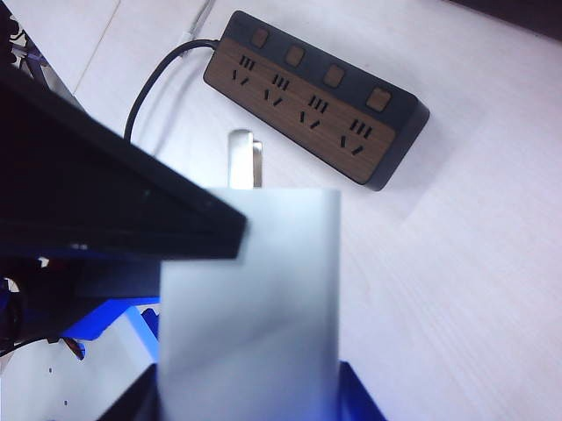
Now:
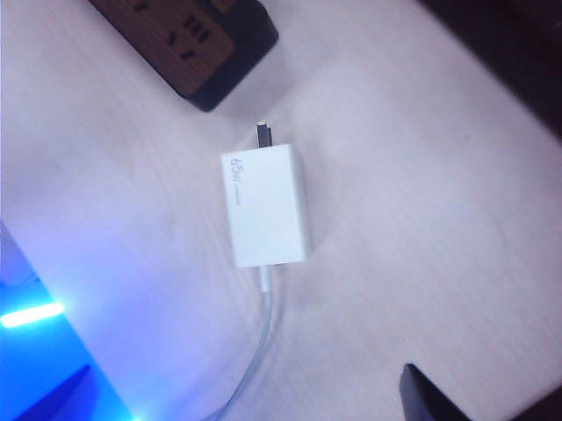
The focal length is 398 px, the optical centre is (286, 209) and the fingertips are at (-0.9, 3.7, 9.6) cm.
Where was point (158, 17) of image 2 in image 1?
[329, 128]
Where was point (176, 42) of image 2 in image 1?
[346, 143]
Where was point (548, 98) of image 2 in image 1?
out of view
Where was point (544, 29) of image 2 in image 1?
out of view
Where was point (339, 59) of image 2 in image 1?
[492, 117]
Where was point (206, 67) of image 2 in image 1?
[374, 155]
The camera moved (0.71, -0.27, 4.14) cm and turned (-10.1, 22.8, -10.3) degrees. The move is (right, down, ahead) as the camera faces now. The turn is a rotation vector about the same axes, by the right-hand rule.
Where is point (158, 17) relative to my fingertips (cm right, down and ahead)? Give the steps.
Match in image 1: (329, 128)
Lens distortion: small
Corrected for the turn = (329, 128) rotated by (10.1, -22.8, 10.3) degrees = (188, 42)
Parallax in x = 188 - 158 = 30 px
Pixels from centre = 188 - 286 = -98 px
Depth = (focal length * move right - pixels from centre * move ahead) / parallax = (398 * 0.71 - (-98) * 4.14) / 30 = (282.58 - (-405.72)) / 30 = 688.3 / 30 = 22.9 cm
Right of the camera = (x - centre x) * depth / focal length = (158 - 286) * 22.9 / 398 = -7.4 cm
Down from the camera = (y - centre y) * depth / focal length = (17 - 209) * 22.9 / 398 = -11.0 cm
From the fingertips = (right, down, depth) - fingertips = (-7.4, -11.0, 22.9) - (-0.9, 3.7, 9.6) = (-6.5, -14.7, 13.3) cm
Is that point where the fingertips would close? no
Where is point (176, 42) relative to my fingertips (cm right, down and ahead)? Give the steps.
Match in image 1: (346, 143)
Lens distortion: small
Corrected for the turn = (346, 143) rotated by (10.1, -22.8, 10.3) degrees = (203, 64)
Parallax in x = 203 - 176 = 27 px
Pixels from centre = 203 - 286 = -83 px
Depth = (focal length * move right - pixels from centre * move ahead) / parallax = (398 * 0.71 - (-83) * 4.14) / 27 = (282.58 - (-343.62)) / 27 = 626.2 / 27 = 23.2 cm
Right of the camera = (x - centre x) * depth / focal length = (176 - 286) * 23.2 / 398 = -6.4 cm
Down from the camera = (y - centre y) * depth / focal length = (42 - 209) * 23.2 / 398 = -9.7 cm
From the fingertips = (right, down, depth) - fingertips = (-6.4, -9.7, 23.2) - (-0.9, 3.7, 9.6) = (-5.5, -13.4, 13.6) cm
Is that point where the fingertips would close? no
